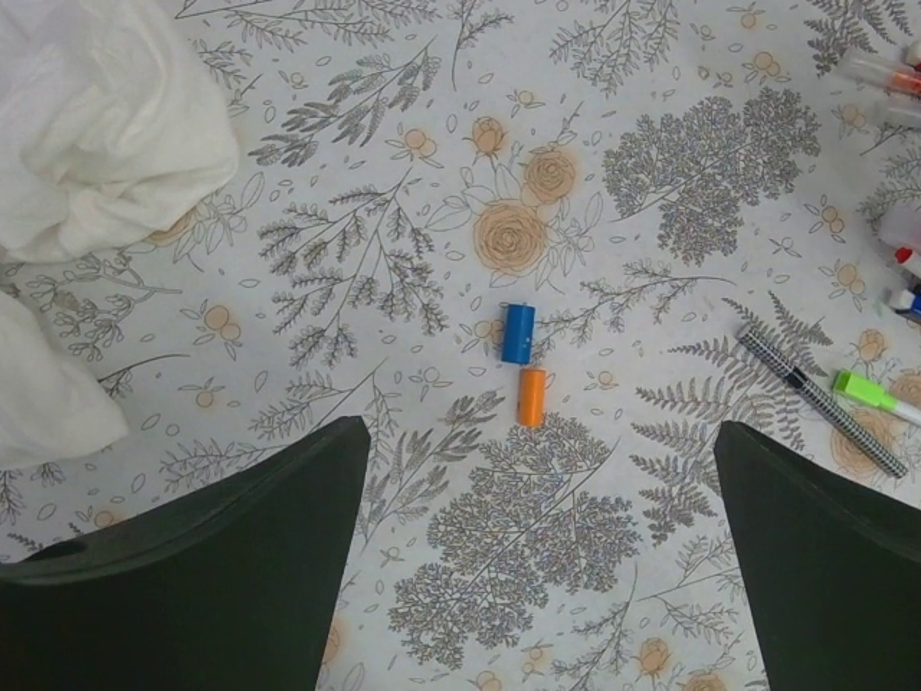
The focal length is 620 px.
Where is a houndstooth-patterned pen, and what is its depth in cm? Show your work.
Location: (754, 341)
Edge pixels: (741, 330), (904, 475)
Size in the image = sqrt((904 - 741)^2 + (475 - 330)^2) = 218 px
Actual size ≈ 13.1 cm
Depth = focal length * actual size / size in the image = 620 * 13.1 / 218 = 37.3 cm
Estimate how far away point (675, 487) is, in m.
0.35
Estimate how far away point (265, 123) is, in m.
0.32
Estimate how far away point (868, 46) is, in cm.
36.1
